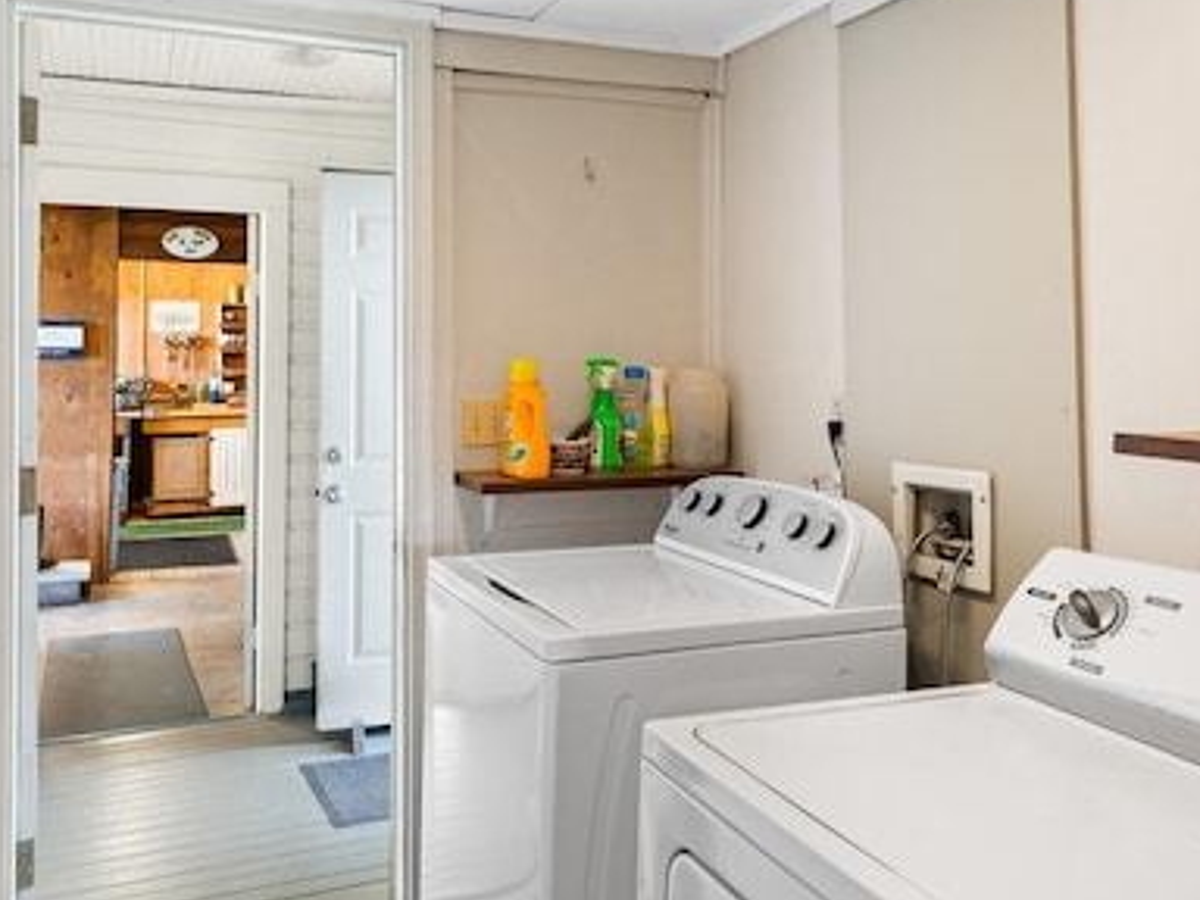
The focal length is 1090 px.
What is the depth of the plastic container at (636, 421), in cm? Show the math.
Opposite edges: (633, 363), (634, 467)
True size: about 26.6 cm
Size in the image = sqrt((634 - 633)^2 + (467 - 363)^2) = 104 px
Distance = focal length * true size / size in the image = 1090 * 26.6 / 104 = 278.8 cm
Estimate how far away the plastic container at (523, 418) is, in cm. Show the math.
Opposite edges: (529, 356), (524, 478)
True size: about 29.2 cm
Size in the image = sqrt((529 - 524)^2 + (478 - 356)^2) = 122 px
Distance = focal length * true size / size in the image = 1090 * 29.2 / 122 = 260.9 cm
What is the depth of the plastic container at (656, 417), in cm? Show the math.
Opposite edges: (655, 366), (657, 468)
True size: about 26.1 cm
Size in the image = sqrt((657 - 655)^2 + (468 - 366)^2) = 102 px
Distance = focal length * true size / size in the image = 1090 * 26.1 / 102 = 278.9 cm
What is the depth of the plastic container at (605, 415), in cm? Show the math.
Opposite edges: (604, 358), (607, 471)
True size: about 28.6 cm
Size in the image = sqrt((607 - 604)^2 + (471 - 358)^2) = 113 px
Distance = focal length * true size / size in the image = 1090 * 28.6 / 113 = 275.9 cm
